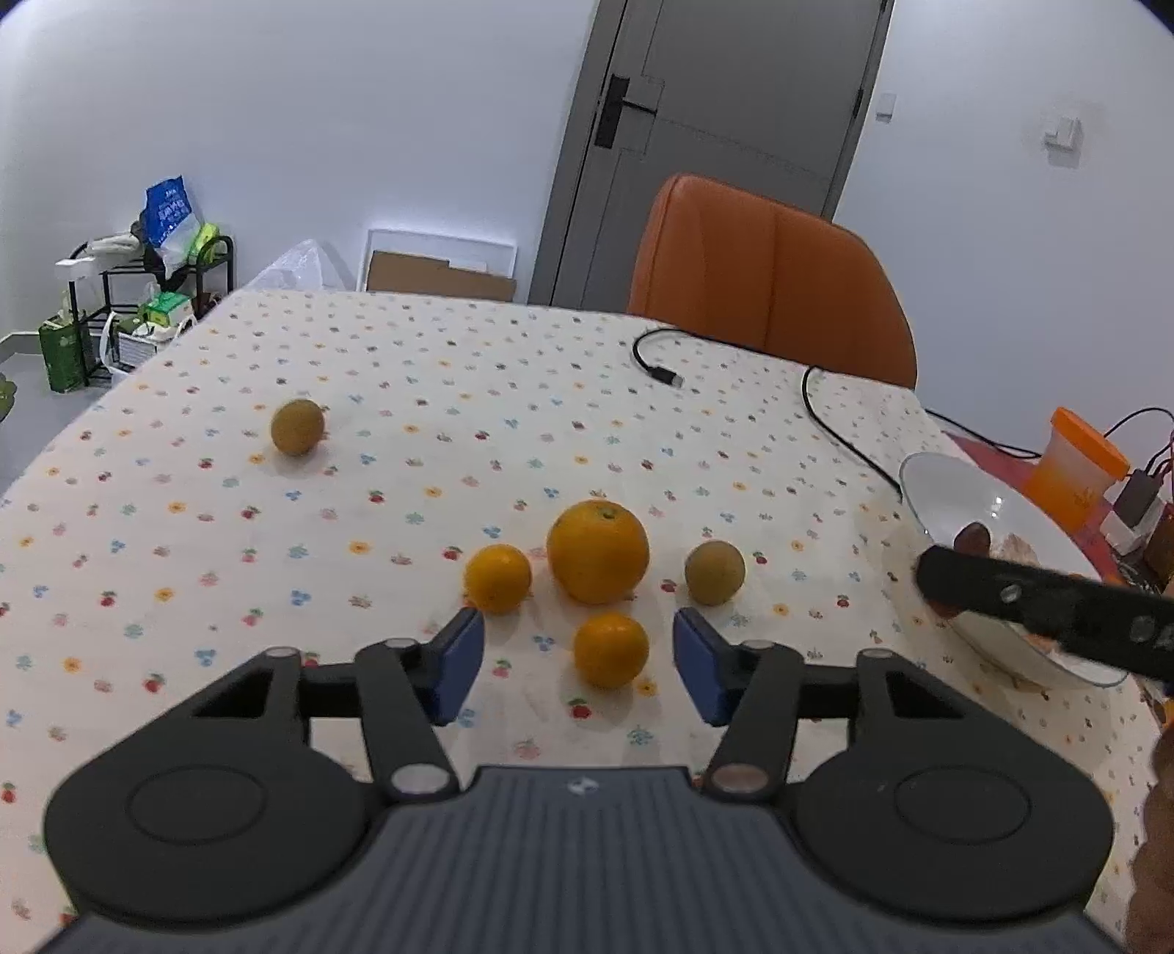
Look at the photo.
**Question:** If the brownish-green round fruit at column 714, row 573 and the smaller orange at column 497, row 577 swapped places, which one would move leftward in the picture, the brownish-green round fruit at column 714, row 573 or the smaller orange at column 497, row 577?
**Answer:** the brownish-green round fruit

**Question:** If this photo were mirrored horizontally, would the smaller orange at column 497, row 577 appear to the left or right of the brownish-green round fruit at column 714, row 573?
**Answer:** right

